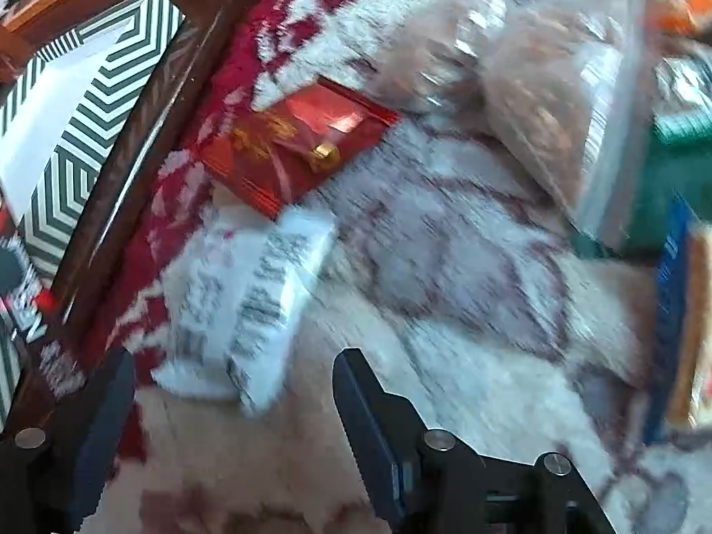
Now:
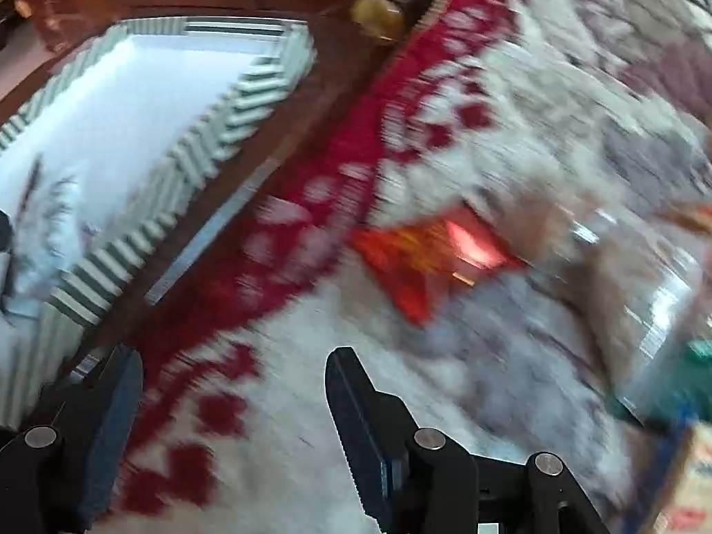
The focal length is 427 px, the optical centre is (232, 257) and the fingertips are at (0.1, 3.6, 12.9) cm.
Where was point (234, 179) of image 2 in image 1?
[130, 149]
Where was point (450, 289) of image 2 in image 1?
[308, 168]
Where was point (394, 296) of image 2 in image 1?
[240, 196]
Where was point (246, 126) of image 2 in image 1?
[127, 99]
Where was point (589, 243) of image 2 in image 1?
[466, 55]
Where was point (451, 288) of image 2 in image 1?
[309, 166]
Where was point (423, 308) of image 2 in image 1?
[277, 197]
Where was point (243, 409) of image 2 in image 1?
[160, 357]
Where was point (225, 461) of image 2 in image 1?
[153, 411]
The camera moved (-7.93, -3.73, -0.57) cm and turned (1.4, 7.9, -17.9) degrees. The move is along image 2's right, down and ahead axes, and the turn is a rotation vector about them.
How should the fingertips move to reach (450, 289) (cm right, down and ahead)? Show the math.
Same point in image 1: (308, 168)
Lens distortion: too large to triangulate
Estimated depth ≈ 16.2 cm
Right of the camera ≈ 9.1 cm
Down from the camera ≈ 1.4 cm
From the fingertips = (right, down, depth) − fingertips = (9.1, 1.4, 16.2) − (0.1, 3.6, 12.9) = (9.0, -2.2, 3.3) cm
Between the fingers? no
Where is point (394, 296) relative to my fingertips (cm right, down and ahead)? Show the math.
Same point in image 1: (240, 196)
Lens distortion: small
Corrected for the turn = (240, 196) rotated by (-1.4, -7.9, 17.9) degrees = (199, 203)
Disparity in x = 199 − 394 = -195 px
Pixels from centre = 199 − 232 = -33 px
Depth = (focal length × move right − pixels from centre × move ahead) ÷ disparity = (427 × (-7.93) − (-33) × (-0.57)) ÷ (-195) = (-3386.11 − 18.81) ÷ (-195) = -3404.92 ÷ (-195) = 17.5 cm
Right of the camera ≈ 7.0 cm
Down from the camera ≈ 1.7 cm
From the fingertips = (right, down, depth) − fingertips = (7.0, 1.7, 17.5) − (0.1, 3.6, 12.9) = (6.9, -1.9, 4.6) cm
Between the fingers? no
